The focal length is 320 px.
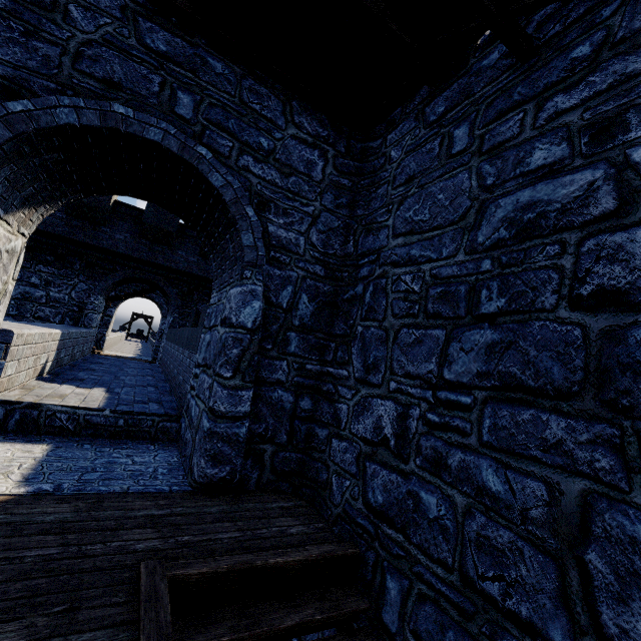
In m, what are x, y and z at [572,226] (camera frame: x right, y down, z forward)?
(1.91, -0.71, 2.43)

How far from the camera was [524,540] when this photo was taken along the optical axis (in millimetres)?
2225

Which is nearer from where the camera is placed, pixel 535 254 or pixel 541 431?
pixel 541 431

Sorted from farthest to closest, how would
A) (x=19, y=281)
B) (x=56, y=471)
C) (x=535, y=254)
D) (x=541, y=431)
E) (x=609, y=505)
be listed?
(x=19, y=281), (x=56, y=471), (x=535, y=254), (x=541, y=431), (x=609, y=505)

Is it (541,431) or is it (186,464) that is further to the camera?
(186,464)

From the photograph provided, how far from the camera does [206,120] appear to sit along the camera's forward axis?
4.29 metres

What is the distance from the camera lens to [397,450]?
11.1ft

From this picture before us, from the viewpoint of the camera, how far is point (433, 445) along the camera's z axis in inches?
119

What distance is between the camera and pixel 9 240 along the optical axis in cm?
430

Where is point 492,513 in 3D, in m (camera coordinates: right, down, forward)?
(1.31, 1.47, 2.44)

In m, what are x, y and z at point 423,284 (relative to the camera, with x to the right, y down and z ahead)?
(1.17, -0.40, 3.64)

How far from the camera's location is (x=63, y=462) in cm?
416

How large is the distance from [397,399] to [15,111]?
4.99 metres

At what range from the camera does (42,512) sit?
9.96 ft

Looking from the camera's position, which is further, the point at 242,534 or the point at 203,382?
the point at 203,382

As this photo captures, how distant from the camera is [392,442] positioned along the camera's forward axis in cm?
348

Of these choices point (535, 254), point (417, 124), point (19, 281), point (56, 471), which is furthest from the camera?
point (19, 281)

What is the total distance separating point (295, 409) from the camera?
189 inches

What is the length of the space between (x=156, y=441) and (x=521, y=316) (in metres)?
5.83

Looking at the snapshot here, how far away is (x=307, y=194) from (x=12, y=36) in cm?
360

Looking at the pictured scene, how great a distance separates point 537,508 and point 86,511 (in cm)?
399

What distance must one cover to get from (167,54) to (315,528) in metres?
6.08

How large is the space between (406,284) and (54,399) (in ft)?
19.5
